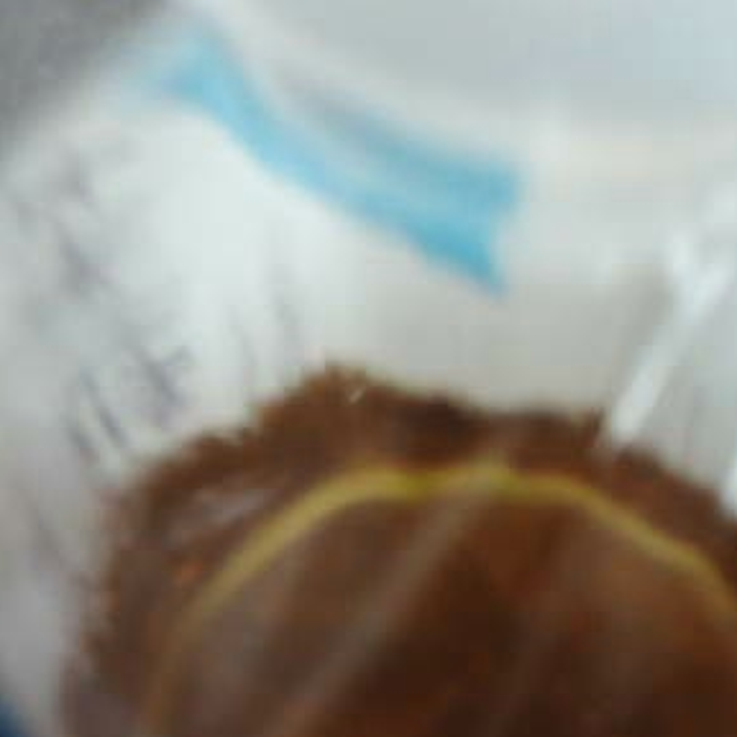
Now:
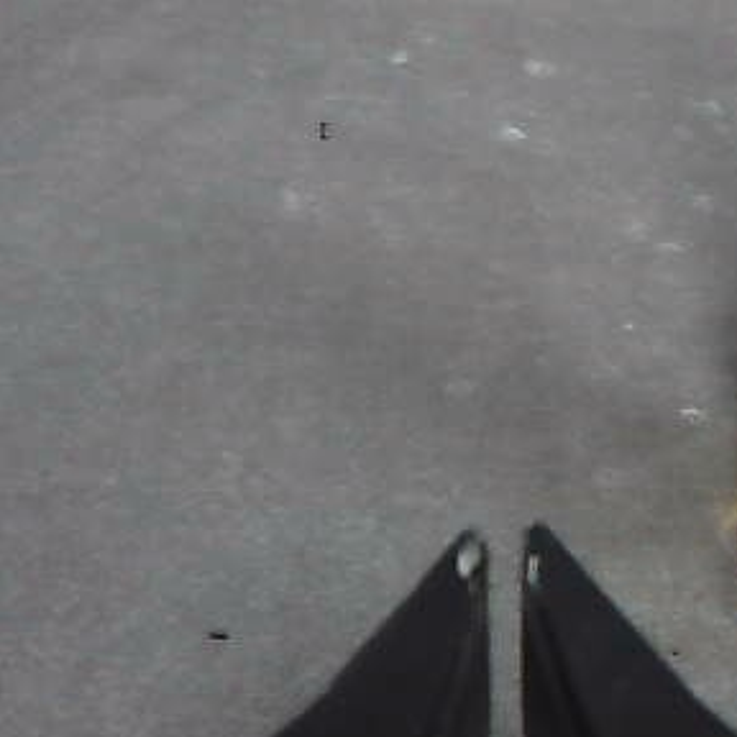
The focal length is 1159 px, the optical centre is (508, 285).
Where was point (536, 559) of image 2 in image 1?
on the gripper
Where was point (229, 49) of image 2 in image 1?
out of view
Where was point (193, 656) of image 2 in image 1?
out of view
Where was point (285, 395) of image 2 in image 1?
out of view
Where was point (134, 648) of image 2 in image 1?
out of view
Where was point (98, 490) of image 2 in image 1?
out of view
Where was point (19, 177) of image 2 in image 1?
out of view
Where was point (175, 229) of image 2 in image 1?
out of view
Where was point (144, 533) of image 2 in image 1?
out of view
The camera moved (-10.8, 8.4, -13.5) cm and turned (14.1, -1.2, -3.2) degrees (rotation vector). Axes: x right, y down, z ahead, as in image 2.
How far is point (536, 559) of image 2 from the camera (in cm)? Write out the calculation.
Same point in image 1: it moves with the camera, so can't triangulate
Depth ≈ 11.0 cm
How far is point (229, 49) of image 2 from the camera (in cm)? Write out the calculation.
Same point in image 1: out of view, so can't triangulate
Depth ≈ 51.6 cm
